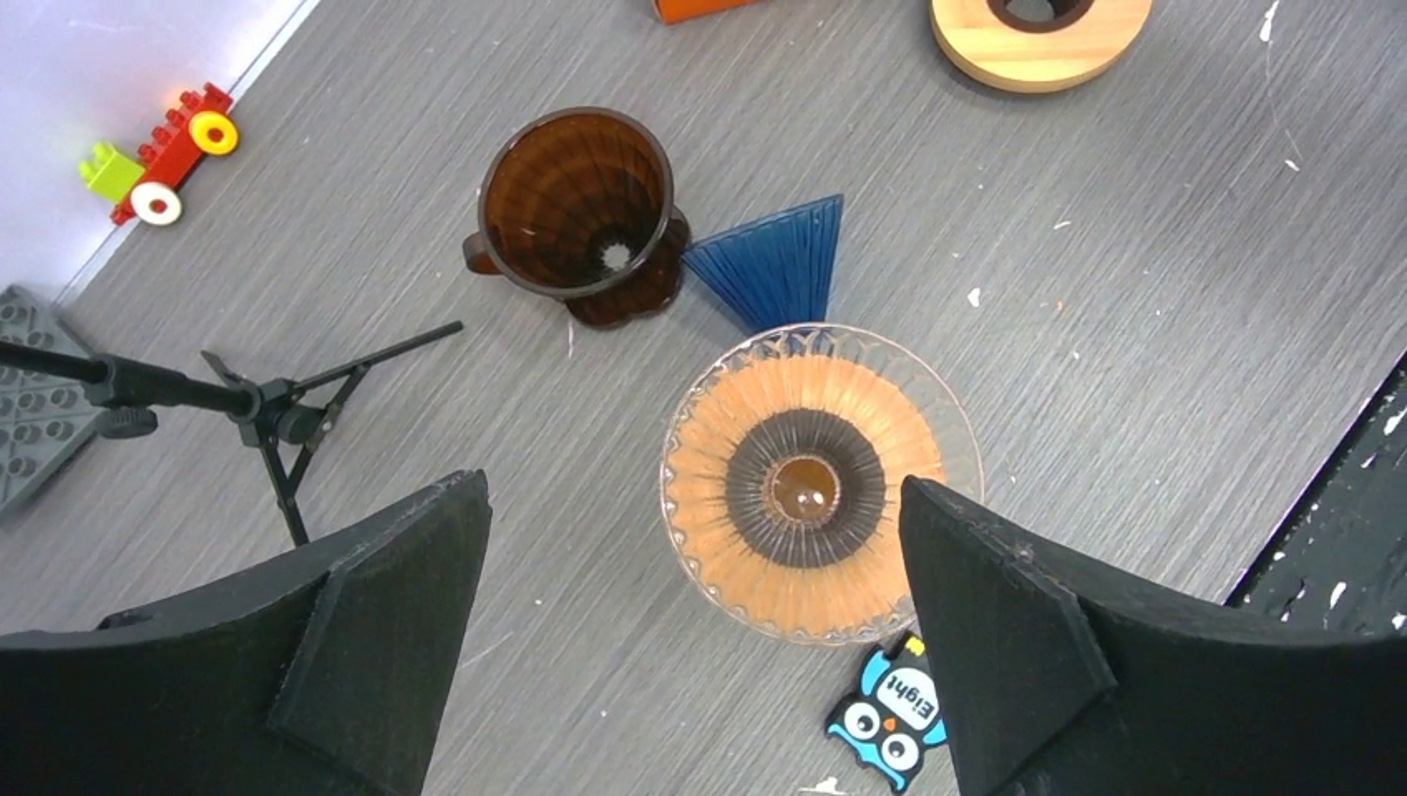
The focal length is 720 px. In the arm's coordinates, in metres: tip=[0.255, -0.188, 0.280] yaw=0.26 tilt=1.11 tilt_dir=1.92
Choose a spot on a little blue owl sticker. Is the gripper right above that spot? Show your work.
Little blue owl sticker: at (886, 720)
Spot straight below the gripper: (755, 523)
Error right in the image ≈ 0.051 m
Error up in the image ≈ -0.091 m
Image right, in the arm's axes = (cos(yaw), sin(yaw)) = (cos(0.26), sin(0.26)) = (0.966, 0.257)
Image up, in the arm's axes = (-sin(yaw), cos(yaw)) = (-0.257, 0.966)
Move = error right * image right + error up * image up = 0.051 * (0.966, 0.257) + (-0.091) * (-0.257, 0.966) = (0.073, -0.075) m
Goal = tip + move = (0.255, -0.188) + (0.073, -0.075) = (0.328, -0.263) m
Length of the move = sqrt(0.073^2 + (-0.075)^2) = 0.105 m
Lined up (within 0.02 m)? 0.105 >= 0.02, so no
